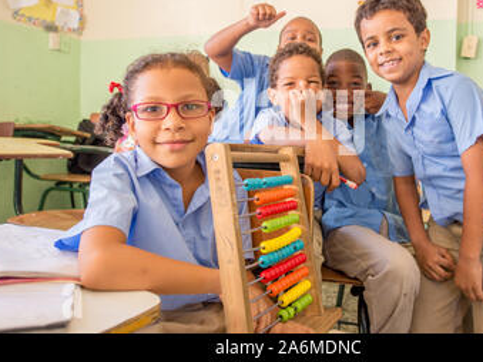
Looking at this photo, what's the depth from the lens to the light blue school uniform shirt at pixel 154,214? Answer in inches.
It's 32.9 inches away.

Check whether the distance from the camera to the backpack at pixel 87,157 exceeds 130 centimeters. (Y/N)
Y.

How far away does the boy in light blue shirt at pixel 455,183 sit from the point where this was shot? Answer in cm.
That's 115.1 centimeters.

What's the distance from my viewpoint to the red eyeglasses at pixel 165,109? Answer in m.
0.904 meters or so.

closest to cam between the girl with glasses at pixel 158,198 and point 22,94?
the girl with glasses at pixel 158,198

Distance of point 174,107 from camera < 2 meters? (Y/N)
Y.

